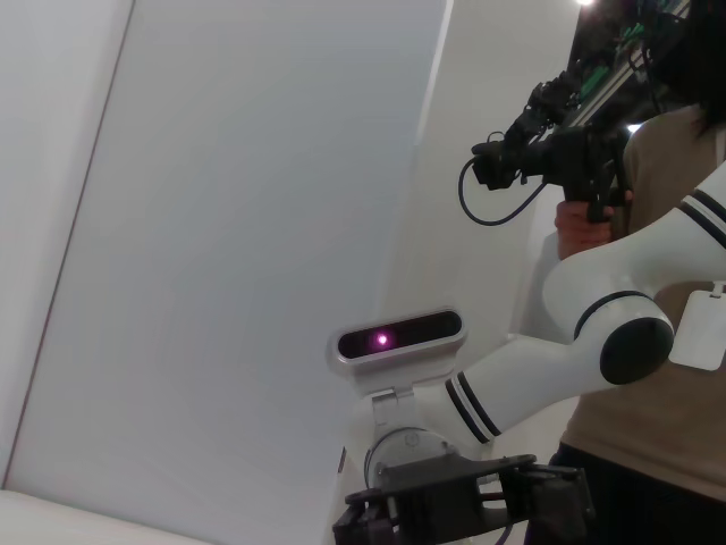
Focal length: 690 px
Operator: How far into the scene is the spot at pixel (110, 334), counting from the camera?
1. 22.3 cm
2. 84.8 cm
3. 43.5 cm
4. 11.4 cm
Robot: 2. 84.8 cm
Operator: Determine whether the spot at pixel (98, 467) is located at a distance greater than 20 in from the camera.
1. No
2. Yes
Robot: 2. Yes
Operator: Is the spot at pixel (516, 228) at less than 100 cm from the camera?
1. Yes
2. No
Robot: 2. No
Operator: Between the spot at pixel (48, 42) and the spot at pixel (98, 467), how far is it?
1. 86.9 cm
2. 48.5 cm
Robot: 2. 48.5 cm
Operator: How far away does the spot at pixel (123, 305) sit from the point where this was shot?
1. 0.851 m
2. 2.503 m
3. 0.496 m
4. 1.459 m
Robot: 1. 0.851 m
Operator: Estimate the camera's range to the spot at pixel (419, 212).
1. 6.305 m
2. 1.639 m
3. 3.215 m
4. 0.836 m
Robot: 2. 1.639 m
